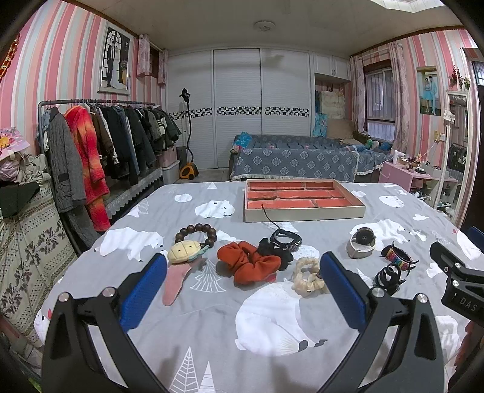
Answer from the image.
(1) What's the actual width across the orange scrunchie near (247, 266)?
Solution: 0.089 meters
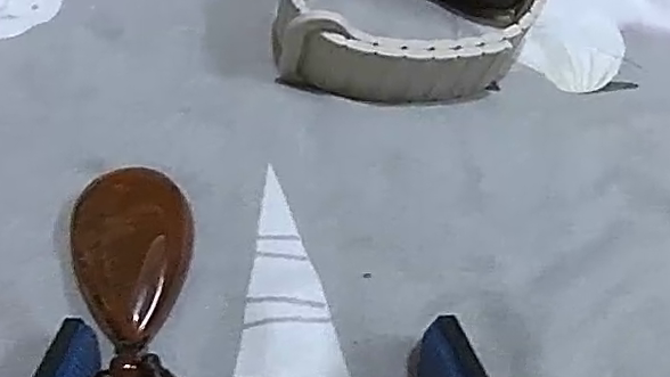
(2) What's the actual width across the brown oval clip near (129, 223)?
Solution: 0.021 meters
